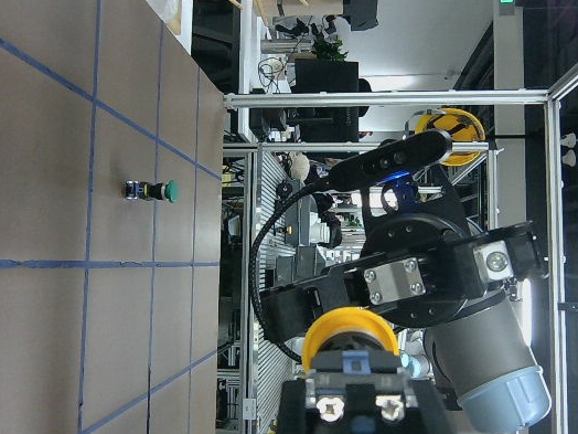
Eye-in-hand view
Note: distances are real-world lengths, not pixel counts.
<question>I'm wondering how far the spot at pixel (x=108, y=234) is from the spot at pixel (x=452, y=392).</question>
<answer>roughly 626 millimeters</answer>
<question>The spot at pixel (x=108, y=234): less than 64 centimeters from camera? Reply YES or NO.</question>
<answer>NO</answer>
